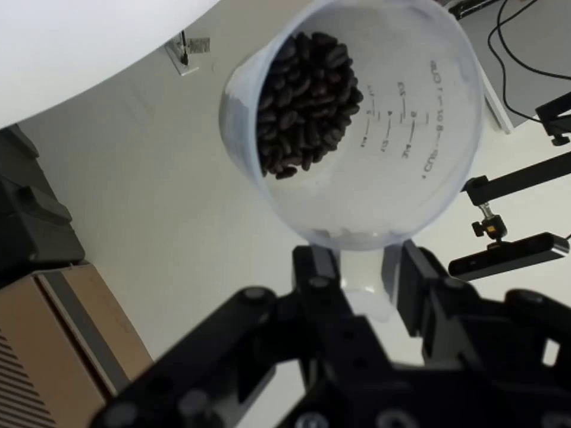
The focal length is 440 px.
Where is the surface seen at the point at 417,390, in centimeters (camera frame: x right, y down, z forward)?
(2.6, 3.4, 8.5)

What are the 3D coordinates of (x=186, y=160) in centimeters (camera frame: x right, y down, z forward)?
(-30.0, -16.1, 131.6)

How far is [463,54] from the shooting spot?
0.15 m

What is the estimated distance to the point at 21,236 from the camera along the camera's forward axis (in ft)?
2.72

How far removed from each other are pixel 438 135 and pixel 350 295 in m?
0.07

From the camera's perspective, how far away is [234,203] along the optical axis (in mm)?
1309

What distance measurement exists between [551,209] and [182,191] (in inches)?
45.30

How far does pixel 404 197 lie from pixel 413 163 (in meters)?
0.01

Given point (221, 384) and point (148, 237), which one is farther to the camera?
point (148, 237)

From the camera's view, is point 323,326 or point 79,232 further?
point 79,232

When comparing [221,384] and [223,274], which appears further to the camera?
[223,274]

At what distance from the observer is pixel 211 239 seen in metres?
1.31

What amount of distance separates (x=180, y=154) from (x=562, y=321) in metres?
1.28

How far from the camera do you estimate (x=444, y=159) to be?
165 millimetres

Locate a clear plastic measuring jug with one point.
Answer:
[402,179]

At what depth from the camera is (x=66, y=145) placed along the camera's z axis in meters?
1.30

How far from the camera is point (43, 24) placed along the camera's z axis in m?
0.42

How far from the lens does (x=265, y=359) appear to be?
118 millimetres
